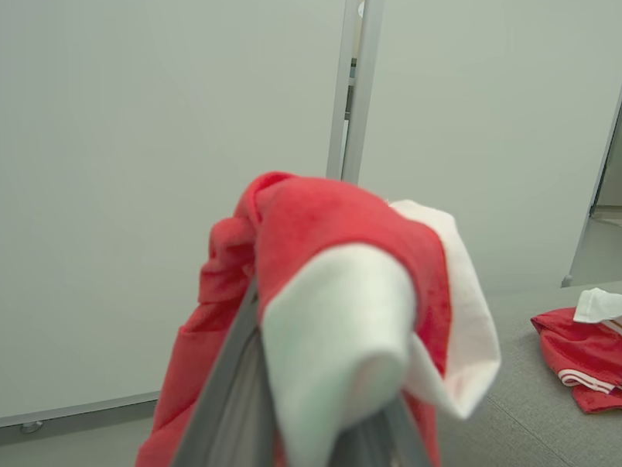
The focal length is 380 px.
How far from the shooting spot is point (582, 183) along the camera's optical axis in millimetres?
1265

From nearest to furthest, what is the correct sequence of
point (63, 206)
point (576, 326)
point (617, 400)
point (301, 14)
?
point (617, 400)
point (576, 326)
point (63, 206)
point (301, 14)

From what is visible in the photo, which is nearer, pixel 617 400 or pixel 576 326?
pixel 617 400

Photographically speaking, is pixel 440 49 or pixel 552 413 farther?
pixel 440 49

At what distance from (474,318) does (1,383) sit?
0.83 metres

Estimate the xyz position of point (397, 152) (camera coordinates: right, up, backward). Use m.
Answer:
(0.200, 0.188, -0.888)

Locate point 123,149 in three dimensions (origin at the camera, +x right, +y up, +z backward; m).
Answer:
(-0.320, 0.145, -0.624)

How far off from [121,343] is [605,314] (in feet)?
2.58

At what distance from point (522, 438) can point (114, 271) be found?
670 mm

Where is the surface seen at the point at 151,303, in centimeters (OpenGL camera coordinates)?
(-31.1, -13.7, -72.1)

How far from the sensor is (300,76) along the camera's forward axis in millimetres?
734

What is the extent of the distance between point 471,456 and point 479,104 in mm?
800

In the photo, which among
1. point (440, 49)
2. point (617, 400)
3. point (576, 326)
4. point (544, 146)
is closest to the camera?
point (617, 400)

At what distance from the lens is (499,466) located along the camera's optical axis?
457mm

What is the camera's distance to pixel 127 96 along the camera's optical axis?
605mm

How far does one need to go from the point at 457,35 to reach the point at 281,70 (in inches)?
17.64

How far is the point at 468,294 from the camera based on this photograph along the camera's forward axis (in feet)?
0.36

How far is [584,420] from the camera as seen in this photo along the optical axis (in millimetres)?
449

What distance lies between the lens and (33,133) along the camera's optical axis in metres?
0.56

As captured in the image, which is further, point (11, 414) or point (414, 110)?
point (414, 110)

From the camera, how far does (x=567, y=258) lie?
1343 millimetres

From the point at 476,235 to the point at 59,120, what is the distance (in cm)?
102.8

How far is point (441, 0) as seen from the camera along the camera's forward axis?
0.83m
